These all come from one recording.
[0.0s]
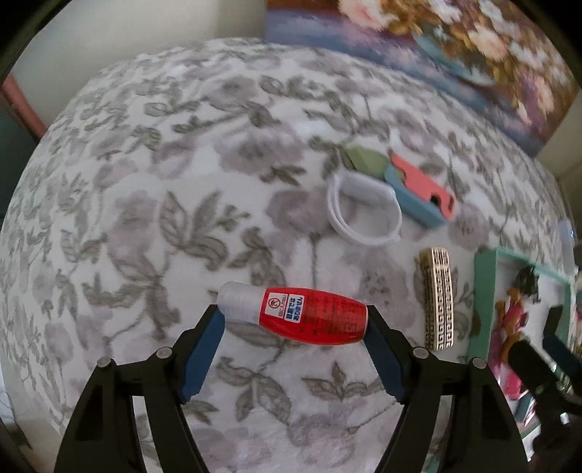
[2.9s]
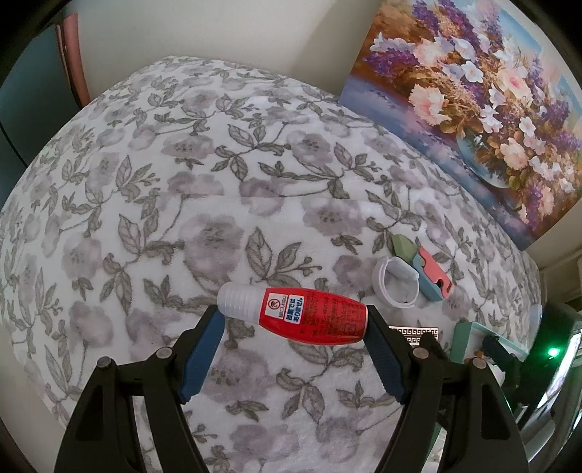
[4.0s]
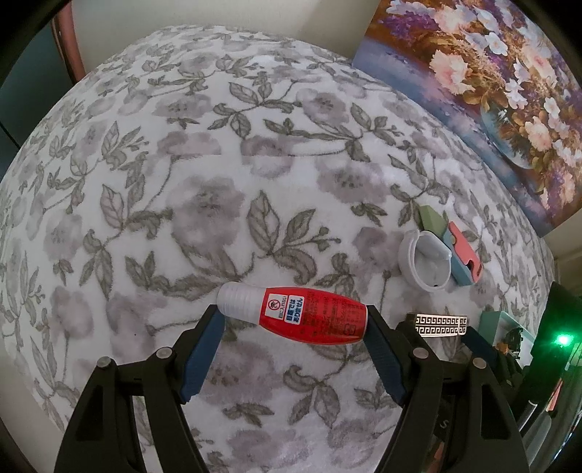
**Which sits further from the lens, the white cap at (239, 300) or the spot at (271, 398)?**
The spot at (271, 398).

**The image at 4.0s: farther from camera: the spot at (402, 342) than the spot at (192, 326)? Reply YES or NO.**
NO.

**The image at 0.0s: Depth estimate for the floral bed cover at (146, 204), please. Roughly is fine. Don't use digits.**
Sixteen centimetres.

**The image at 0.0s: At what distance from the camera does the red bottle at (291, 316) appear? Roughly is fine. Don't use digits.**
Ten centimetres.

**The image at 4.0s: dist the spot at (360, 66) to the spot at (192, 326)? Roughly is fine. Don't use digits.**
Forty-three centimetres.

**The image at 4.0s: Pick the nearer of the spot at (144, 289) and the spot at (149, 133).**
The spot at (144, 289).

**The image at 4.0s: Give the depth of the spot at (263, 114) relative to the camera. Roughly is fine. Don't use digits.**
Twenty-one centimetres.

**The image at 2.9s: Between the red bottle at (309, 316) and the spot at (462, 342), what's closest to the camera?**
The red bottle at (309, 316).

